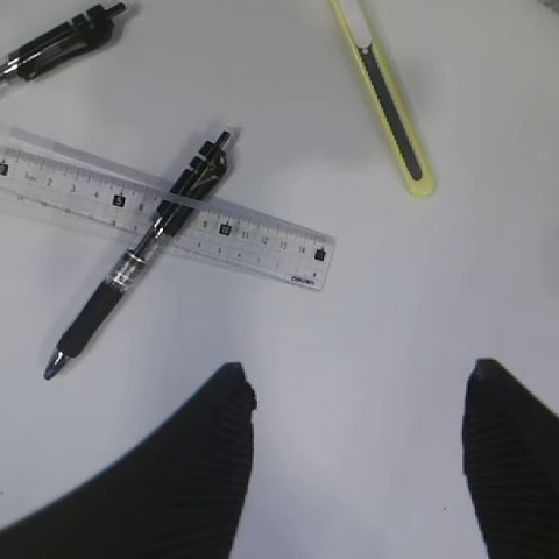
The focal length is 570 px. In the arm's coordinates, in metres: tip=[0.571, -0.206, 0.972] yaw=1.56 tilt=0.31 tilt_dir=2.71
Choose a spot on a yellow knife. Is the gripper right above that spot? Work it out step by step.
Yellow knife: at (388, 105)
Spot straight below the gripper: (305, 257)
Gap right in the image ≈ 0.044 m
Gap up in the image ≈ 0.077 m
Image right, in the arm's axes = (cos(yaw), sin(yaw)) = (cos(1.56), sin(1.56)) = (0.011, 1.000)
Image up, in the arm's axes = (-sin(yaw), cos(yaw)) = (-1.000, 0.011)
Move = gap right × image right + gap up × image up = 0.044 × (0.011, 1.000) + 0.077 × (-1.000, 0.011) = (-0.077, 0.045) m
New position = tip + move = (0.571, -0.206) + (-0.077, 0.045) = (0.494, -0.161) m
Distance to move = √((-0.077)² + 0.045²) = 0.089 m
Lined up (within 0.02 m)? 0.089 ≥ 0.02, so no
